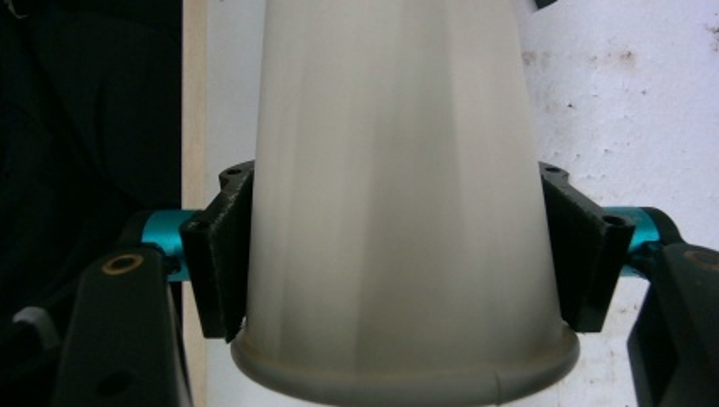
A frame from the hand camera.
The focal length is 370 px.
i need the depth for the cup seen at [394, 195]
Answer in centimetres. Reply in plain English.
The cup seen at [394, 195] appears at a camera distance of 6.7 centimetres.
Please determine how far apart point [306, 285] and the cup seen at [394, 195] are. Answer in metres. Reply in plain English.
Between point [306, 285] and the cup seen at [394, 195], the distance is 0.023 metres.
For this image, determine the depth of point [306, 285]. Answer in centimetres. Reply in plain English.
Along the camera's viewing axis, point [306, 285] is 6.9 centimetres out.
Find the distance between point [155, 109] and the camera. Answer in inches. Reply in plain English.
In camera coordinates, point [155, 109] has a depth of 12.1 inches.
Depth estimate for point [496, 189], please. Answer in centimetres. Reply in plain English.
The z-distance from the camera to point [496, 189] is 7.2 centimetres.
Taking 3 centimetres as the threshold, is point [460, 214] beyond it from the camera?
yes
